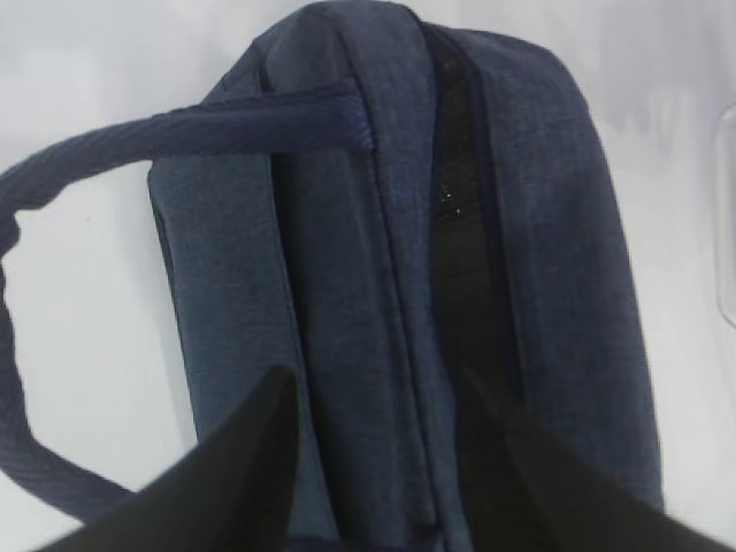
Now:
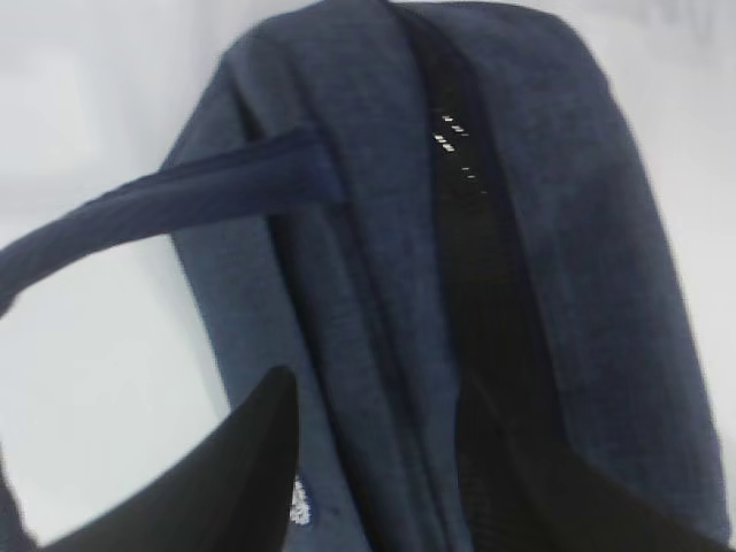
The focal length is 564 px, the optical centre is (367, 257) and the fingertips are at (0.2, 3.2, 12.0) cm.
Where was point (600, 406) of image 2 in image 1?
[558, 386]
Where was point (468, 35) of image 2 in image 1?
[478, 48]
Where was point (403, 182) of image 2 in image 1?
[414, 150]
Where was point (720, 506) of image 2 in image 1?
[656, 481]
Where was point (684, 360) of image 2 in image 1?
[633, 347]
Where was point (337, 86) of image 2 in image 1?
[373, 58]
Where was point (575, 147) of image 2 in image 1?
[556, 152]
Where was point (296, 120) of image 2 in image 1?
[336, 77]
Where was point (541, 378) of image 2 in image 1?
[508, 356]
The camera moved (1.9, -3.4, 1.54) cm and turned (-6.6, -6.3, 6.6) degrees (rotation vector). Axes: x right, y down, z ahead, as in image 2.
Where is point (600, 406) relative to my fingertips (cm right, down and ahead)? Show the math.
Match in image 1: (558, 386)
Lens distortion: small
Corrected for the turn = (558, 386) rotated by (6.6, 6.3, -6.6) degrees = (636, 297)
Disparity in y = 297 - 406 = -109 px
Pixels from centre = 297 - 257 = 40 px
Depth = (focal length * move down - pixels from centre * move ahead) / disparity = (564 * (-3.4) - 40 * 1.54) / (-109) = (-1917.6 - 61.6) / (-109) = -1979.2 / (-109) = 18.2 cm
Right of the camera = (x - centre x) * depth / focal length = (600 - 367) * 18.2 / 564 = 7.5 cm
Down from the camera = (y - centre y) * depth / focal length = (406 - 257) * 18.2 / 564 = 4.8 cm
From the fingertips = (right, down, depth) - fingertips = (7.5, 4.8, 18.2) - (0.2, 3.2, 12.0) = (7.3, 1.6, 6.2) cm
Between the fingers? no
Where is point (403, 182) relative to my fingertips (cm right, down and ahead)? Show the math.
Match in image 1: (414, 150)
Lens distortion: small
Corrected for the turn = (414, 150) rotated by (6.6, 6.3, -6.6) degrees = (462, 70)
Disparity in y = 70 - 182 = -112 px
Pixels from centre = 70 - 257 = -187 px
Depth = (focal length * move down - pixels from centre * move ahead) / disparity = (564 * (-3.4) - (-187) * 1.54) / (-112) = (-1917.6 - (-287.98)) / (-112) = -1629.62 / (-112) = 14.6 cm
Right of the camera = (x - centre x) * depth / focal length = (403 - 367) * 14.6 / 564 = 0.9 cm
Down from the camera = (y - centre y) * depth / focal length = (182 - 257) * 14.6 / 564 = -1.9 cm
From the fingertips = (right, down, depth) - fingertips = (0.9, -1.9, 14.6) - (0.2, 3.2, 12.0) = (0.7, -5.1, 2.6) cm
Between the fingers? no
